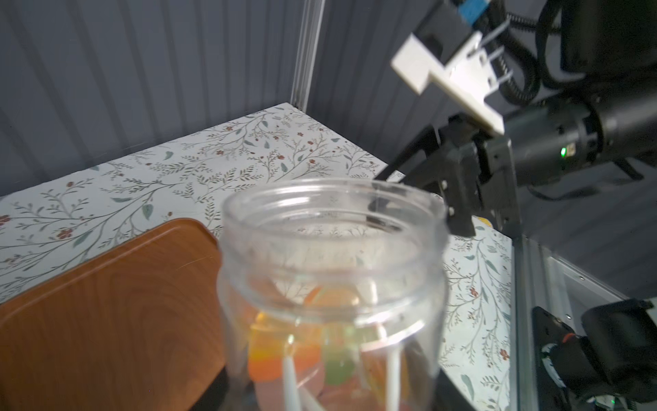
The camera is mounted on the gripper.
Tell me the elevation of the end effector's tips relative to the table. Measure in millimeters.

223 mm

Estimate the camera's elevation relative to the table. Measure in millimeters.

322 mm

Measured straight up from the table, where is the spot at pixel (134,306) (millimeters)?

0 mm

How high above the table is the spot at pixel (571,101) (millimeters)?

301 mm

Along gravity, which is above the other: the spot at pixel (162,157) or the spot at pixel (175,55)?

the spot at pixel (175,55)

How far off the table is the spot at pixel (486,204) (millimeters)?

240 mm

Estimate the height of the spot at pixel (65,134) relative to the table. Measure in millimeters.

51 mm

